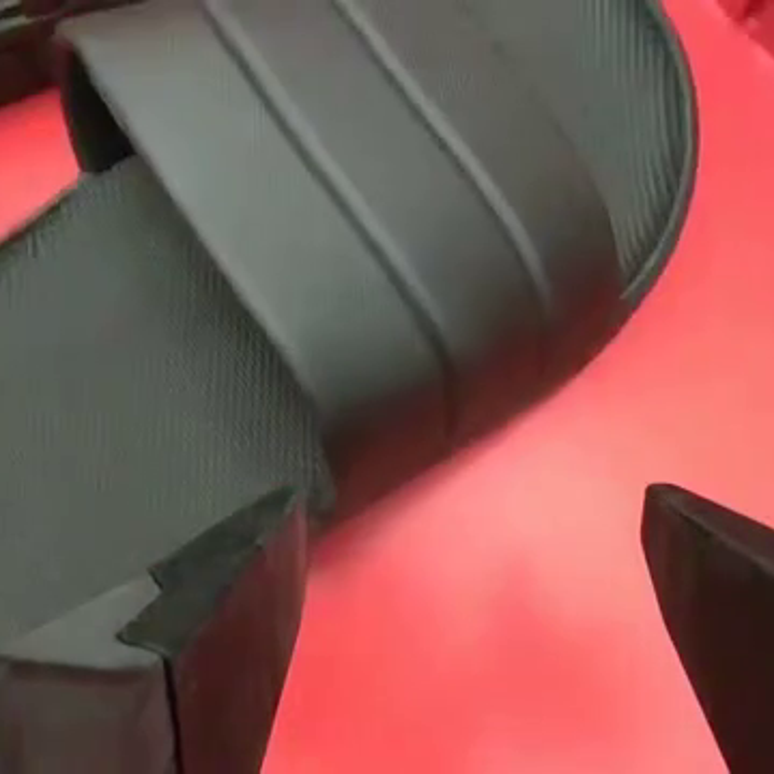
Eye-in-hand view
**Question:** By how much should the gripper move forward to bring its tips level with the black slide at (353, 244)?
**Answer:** 2.3 centimetres

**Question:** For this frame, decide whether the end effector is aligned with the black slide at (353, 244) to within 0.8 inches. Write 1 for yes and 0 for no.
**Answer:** 0

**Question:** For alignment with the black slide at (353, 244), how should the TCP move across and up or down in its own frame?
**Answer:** 2.0 centimetres to the left, then 3.8 centimetres up

